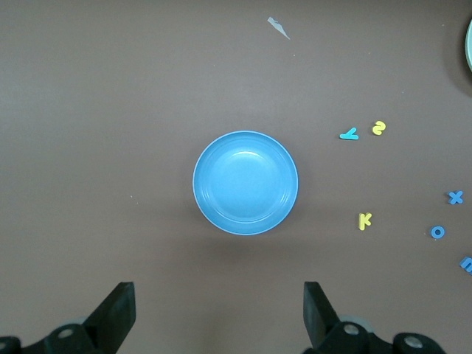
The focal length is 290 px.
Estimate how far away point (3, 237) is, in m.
0.59
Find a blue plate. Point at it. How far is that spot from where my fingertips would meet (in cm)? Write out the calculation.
Where the fingertips would meet: pixel (220, 288), depth ~ 16.4 cm
Blue plate: pixel (245, 173), depth ~ 55.1 cm
Forward = object depth - fingertip depth = 55.1 - 16.4 = 38.7 cm
Right of the fingertips ~ 2.4 cm
Down from the fingertips ~ -7.5 cm
Straight-line distance = sqrt(forward**2 + right**2 + down**2) = sqrt(38.7**2 + 2.4**2 + (-7.5)**2) = 39.5 cm
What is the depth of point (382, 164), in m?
0.55
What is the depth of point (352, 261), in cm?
56.8
